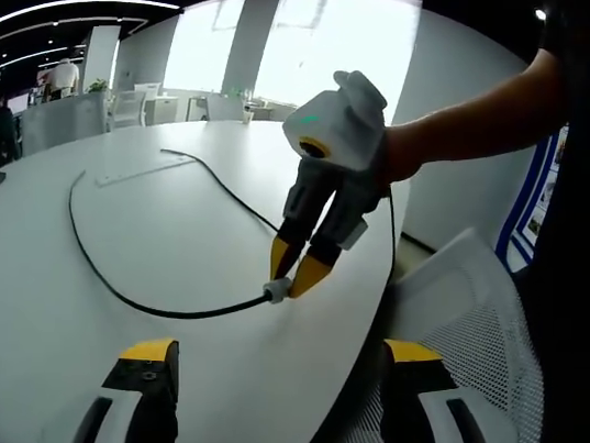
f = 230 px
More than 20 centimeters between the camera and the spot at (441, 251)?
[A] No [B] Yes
[B]
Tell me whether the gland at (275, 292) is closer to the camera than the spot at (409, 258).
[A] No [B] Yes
[B]
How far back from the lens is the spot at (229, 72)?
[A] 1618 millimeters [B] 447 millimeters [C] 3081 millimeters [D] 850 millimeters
[C]
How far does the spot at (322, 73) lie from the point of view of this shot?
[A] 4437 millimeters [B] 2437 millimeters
[B]
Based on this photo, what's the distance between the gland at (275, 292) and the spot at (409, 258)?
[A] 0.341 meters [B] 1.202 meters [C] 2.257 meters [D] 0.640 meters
[C]
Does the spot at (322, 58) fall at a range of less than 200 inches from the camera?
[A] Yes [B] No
[A]
